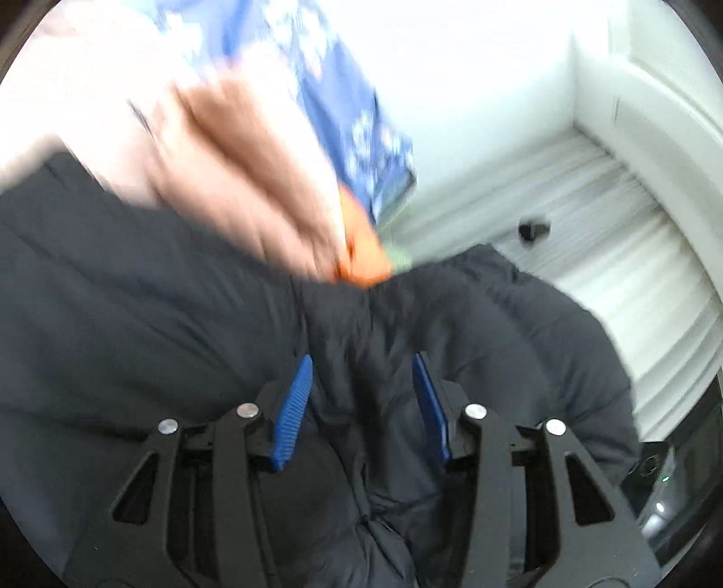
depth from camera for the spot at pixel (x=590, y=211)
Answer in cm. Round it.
114 centimeters
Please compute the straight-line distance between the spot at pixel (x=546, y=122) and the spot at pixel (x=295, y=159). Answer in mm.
2032 millimeters
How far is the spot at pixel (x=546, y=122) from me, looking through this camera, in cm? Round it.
133 centimeters
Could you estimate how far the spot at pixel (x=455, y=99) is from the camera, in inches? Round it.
45 inches
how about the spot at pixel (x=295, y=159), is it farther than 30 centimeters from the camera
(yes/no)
no
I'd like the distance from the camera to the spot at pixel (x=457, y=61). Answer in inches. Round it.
37 inches
